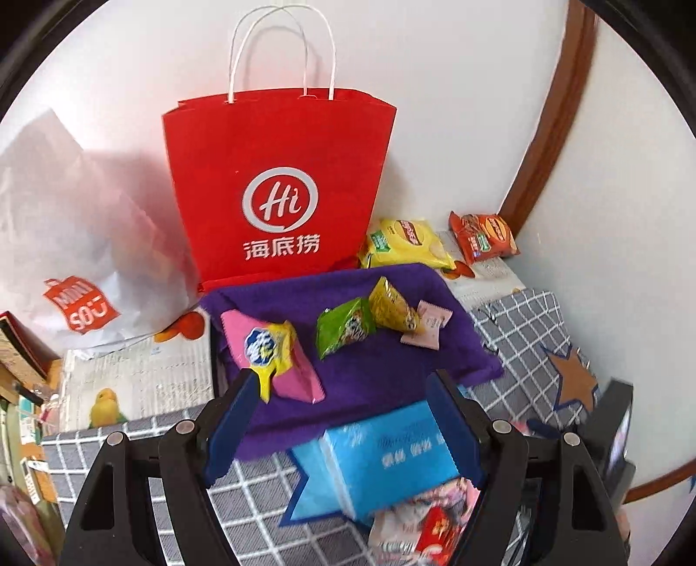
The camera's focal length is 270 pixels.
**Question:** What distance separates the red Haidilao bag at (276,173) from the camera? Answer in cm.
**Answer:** roughly 24.3 centimeters

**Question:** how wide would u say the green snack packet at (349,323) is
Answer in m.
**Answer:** roughly 0.046 meters

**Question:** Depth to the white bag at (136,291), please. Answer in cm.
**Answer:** roughly 23.7 centimeters

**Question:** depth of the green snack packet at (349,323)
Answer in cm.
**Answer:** roughly 30.5 centimeters

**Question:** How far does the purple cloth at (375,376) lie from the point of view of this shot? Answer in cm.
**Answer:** roughly 31.2 centimeters

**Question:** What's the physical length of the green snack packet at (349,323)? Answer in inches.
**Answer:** roughly 2.8 inches

